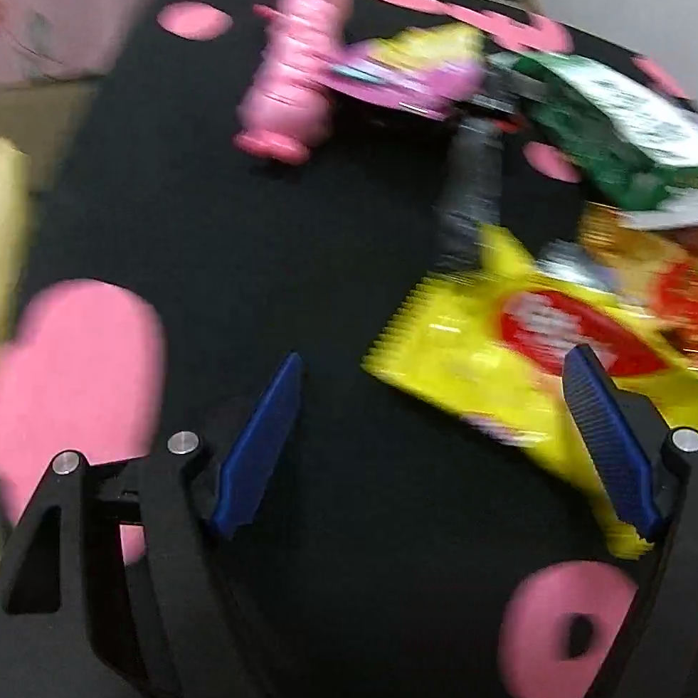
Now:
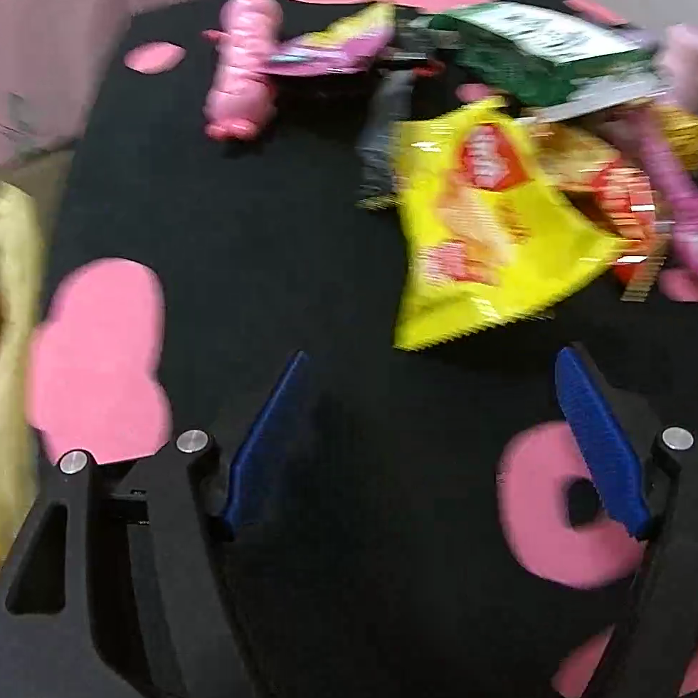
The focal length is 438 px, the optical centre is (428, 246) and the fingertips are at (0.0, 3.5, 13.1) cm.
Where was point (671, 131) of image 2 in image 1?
out of view
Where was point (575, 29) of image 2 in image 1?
[672, 119]
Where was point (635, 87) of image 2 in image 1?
out of view
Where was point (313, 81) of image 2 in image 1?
[381, 111]
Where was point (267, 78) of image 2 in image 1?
[326, 92]
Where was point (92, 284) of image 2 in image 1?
[74, 308]
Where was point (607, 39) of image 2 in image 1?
out of view
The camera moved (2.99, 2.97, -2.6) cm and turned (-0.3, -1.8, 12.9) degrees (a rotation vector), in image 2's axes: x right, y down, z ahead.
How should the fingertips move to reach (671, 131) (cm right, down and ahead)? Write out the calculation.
Same point in image 1: out of view, so can't triangulate
Estimated depth ≈ 21.2 cm
Right of the camera ≈ 13.6 cm
Down from the camera ≈ -6.4 cm
From the fingertips = (right, down, depth) - fingertips = (13.6, -6.4, 21.2) - (0.0, 3.5, 13.1) = (13.6, -9.9, 8.1) cm
Between the fingers? no
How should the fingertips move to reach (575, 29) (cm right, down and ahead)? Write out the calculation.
Same point in image 1: (672, 119)
Lens distortion: too large to triangulate
Estimated depth ≈ 21.5 cm
Right of the camera ≈ 8.3 cm
Down from the camera ≈ -12.2 cm
From the fingertips = (right, down, depth) - fingertips = (8.3, -12.2, 21.5) - (0.0, 3.5, 13.1) = (8.3, -15.7, 8.4) cm
Between the fingers? no
